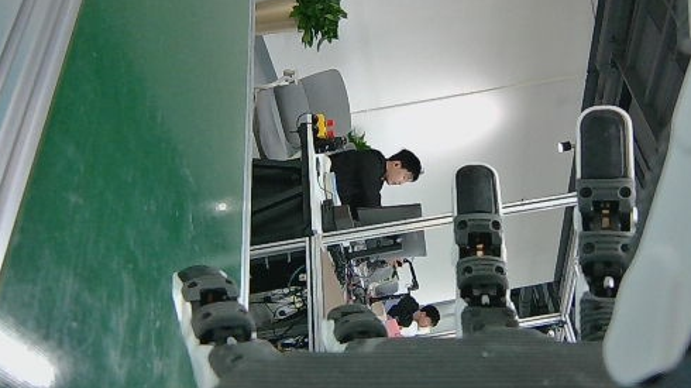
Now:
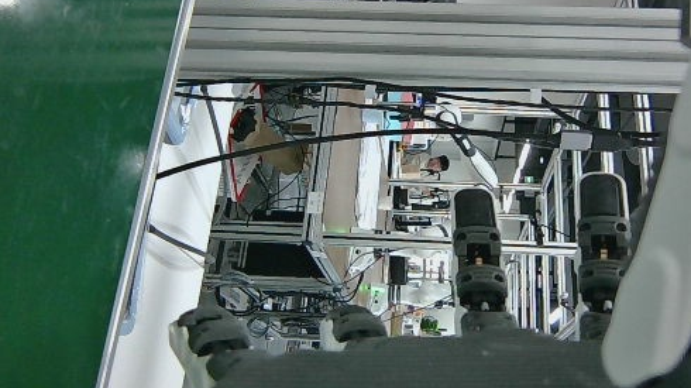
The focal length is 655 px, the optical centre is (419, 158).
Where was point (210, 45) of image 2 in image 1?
out of view
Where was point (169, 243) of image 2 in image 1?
out of view
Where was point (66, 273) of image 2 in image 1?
out of view
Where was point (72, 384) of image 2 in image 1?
out of view
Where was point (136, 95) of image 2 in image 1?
out of view
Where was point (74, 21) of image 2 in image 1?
out of view
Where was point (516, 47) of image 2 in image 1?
out of view
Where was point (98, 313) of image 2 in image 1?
out of view
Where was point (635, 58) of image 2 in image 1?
out of view
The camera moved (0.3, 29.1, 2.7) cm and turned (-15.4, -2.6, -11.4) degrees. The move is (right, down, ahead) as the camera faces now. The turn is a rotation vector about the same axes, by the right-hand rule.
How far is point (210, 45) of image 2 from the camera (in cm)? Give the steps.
Match in image 1: out of view, so can't triangulate
Estimated depth ≈ 50.9 cm
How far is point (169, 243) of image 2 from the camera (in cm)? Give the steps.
Match in image 1: out of view, so can't triangulate
Estimated depth ≈ 101.6 cm
